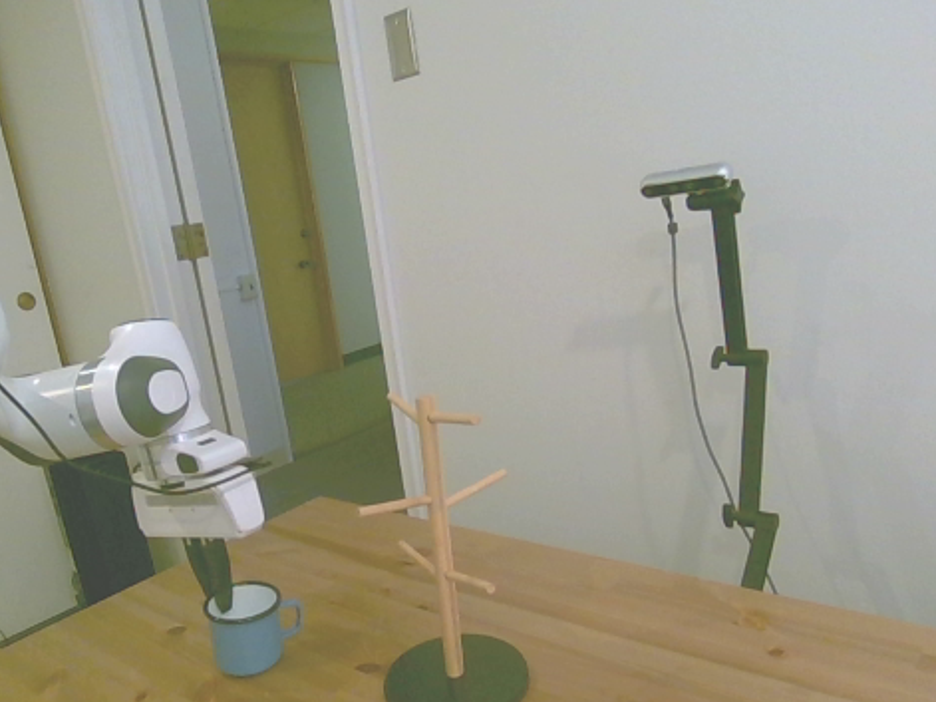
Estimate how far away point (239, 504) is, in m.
0.85
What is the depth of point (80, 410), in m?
0.77
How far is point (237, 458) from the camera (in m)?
0.87
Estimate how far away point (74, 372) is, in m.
0.79
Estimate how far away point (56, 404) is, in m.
0.78
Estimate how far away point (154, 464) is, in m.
0.87
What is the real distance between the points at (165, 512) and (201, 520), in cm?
6.6
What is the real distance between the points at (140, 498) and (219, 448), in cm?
16.2
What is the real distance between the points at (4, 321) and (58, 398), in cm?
18.5
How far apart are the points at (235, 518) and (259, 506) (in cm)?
3.3
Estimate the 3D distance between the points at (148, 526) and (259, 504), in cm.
17.9
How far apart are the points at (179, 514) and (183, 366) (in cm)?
17.3
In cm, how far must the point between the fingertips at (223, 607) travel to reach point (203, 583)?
3.8
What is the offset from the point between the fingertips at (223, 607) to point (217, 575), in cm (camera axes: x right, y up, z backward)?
-0.1, 4.3, 2.1
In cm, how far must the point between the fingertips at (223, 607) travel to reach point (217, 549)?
7.7
